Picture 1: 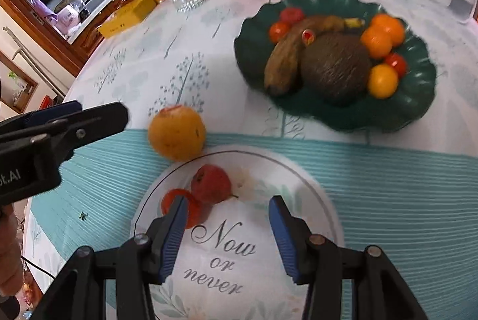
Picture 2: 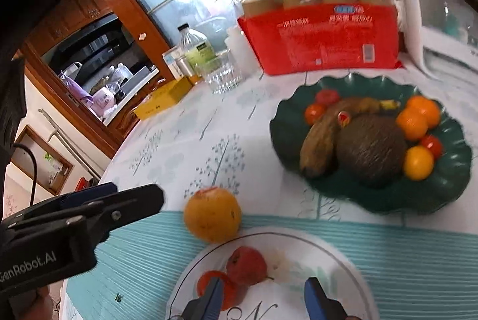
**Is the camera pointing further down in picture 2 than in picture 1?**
no

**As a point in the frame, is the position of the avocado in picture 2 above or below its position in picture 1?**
below

